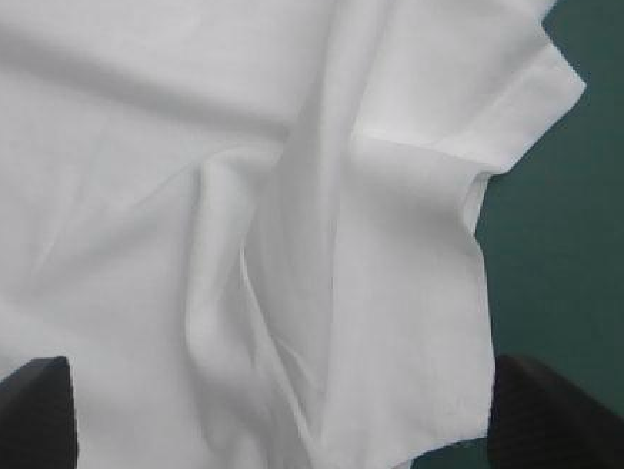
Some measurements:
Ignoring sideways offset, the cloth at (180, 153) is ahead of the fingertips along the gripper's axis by 16.9 cm.
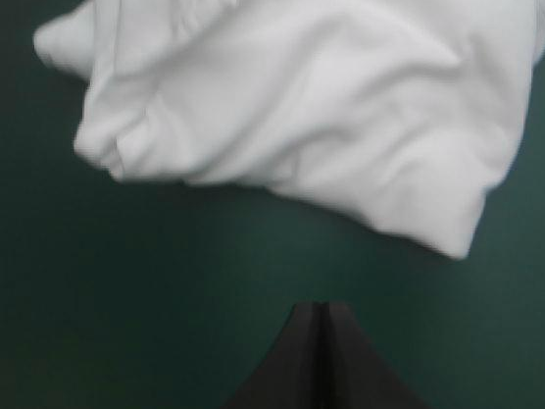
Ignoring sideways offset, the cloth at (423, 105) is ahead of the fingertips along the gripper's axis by 15.4 cm.
